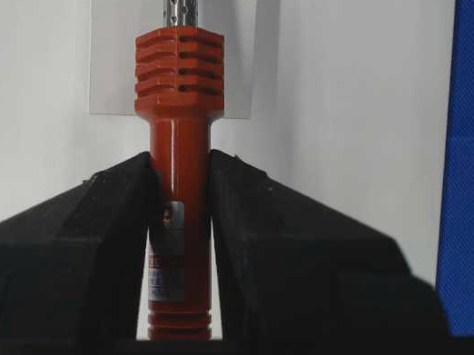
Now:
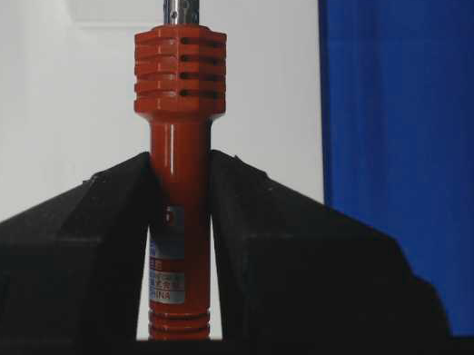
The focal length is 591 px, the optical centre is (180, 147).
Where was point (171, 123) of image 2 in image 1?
moved
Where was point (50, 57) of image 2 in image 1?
[45, 152]
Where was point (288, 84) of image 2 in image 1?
[395, 201]
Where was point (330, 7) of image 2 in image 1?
[465, 87]
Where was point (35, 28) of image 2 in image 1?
[24, 107]
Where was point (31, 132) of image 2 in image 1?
hidden
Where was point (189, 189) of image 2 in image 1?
moved
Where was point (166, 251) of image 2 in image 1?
moved
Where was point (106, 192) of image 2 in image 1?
on the gripper
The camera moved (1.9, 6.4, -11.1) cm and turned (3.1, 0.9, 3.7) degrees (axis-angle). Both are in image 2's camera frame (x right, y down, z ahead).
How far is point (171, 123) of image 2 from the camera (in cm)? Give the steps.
Match in image 1: it moved, so can't triangulate
Estimated depth ≈ 15.1 cm
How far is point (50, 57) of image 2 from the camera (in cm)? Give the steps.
Match in image 1: (45, 152)
Lens distortion: small
With the camera's turn undone = (45, 152) rotated by (-3.1, -0.9, -3.7) degrees = (37, 193)
Parallax in y = 193 − 57 = 136 px
Pixels from centre = 193 − 147 = 46 px
Depth = (focal length × move down − pixels from centre × move ahead) ÷ parallax = (591 × 6.4 − 46 × (-11.1)) ÷ 136 = (3782.4 − (-510.6)) ÷ 136 = 4293 ÷ 136 = 31.6 cm
